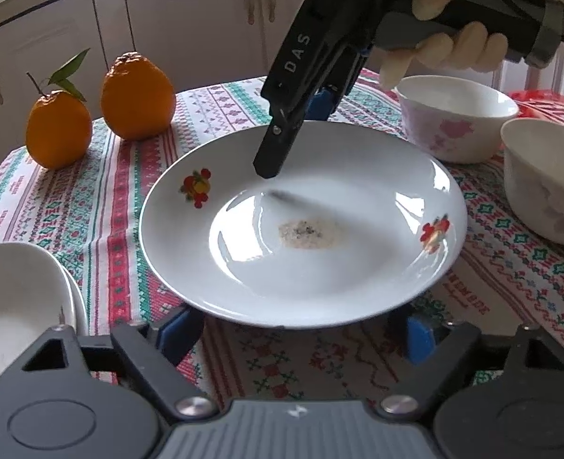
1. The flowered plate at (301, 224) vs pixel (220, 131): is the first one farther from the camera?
No.
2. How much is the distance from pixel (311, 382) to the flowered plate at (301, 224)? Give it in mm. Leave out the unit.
87
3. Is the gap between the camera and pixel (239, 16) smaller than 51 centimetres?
No.
